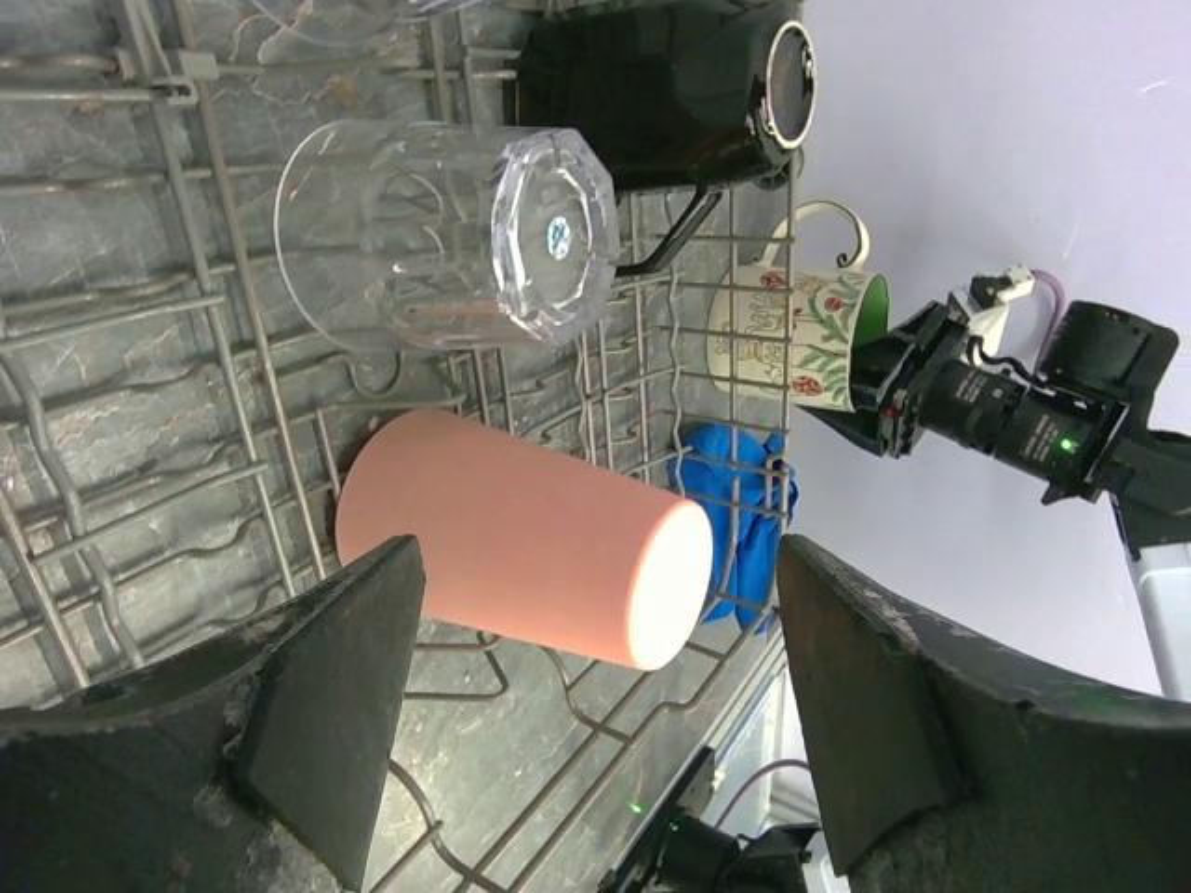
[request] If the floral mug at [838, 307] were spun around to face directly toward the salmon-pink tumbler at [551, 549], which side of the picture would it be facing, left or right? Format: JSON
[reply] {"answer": "left"}
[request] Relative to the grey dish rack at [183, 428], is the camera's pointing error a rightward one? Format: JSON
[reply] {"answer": "yes"}
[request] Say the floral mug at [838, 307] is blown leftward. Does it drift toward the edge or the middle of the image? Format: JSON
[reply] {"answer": "the middle"}
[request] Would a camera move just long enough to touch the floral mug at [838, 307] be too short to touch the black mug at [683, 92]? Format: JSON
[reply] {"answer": "no"}
